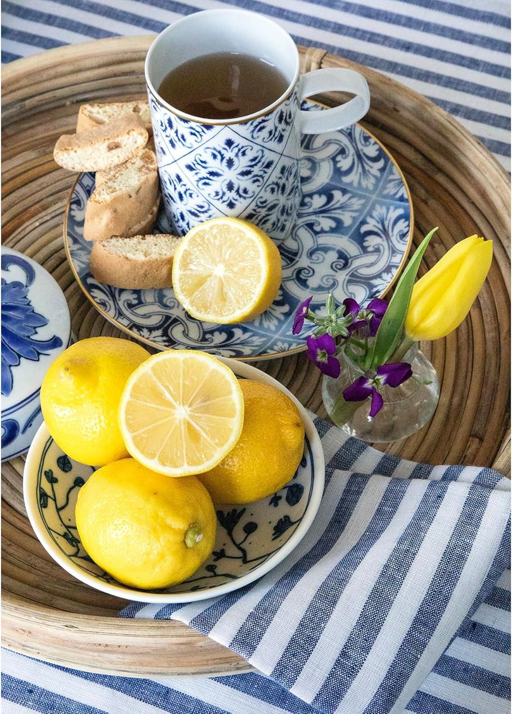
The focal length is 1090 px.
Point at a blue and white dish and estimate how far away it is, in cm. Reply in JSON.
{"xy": [313, 252], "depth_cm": 66.7}
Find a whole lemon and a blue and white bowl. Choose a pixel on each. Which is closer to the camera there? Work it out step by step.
Whole lemon: at (145, 524), depth ≈ 51.1 cm
Blue and white bowl: at (235, 525), depth ≈ 57.3 cm
Depths: 51.1 < 57.3
Closer: whole lemon
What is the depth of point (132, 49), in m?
0.739
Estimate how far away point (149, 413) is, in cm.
53.1
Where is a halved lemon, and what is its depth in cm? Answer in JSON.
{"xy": [181, 412], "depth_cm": 53.4}
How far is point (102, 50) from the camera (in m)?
0.737
